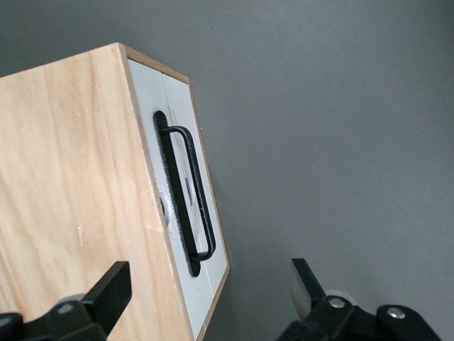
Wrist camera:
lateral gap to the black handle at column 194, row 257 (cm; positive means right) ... -3.2
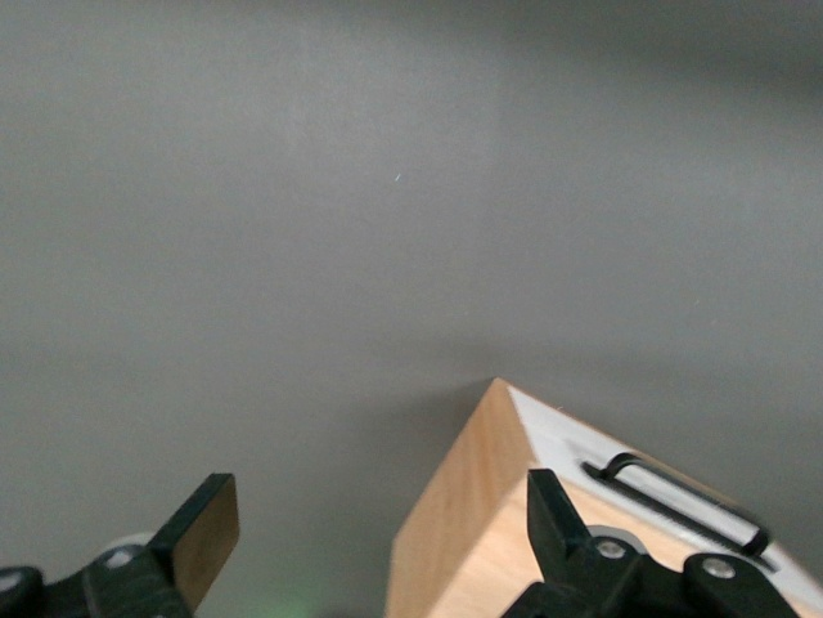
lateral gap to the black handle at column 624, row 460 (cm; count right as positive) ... +19.6
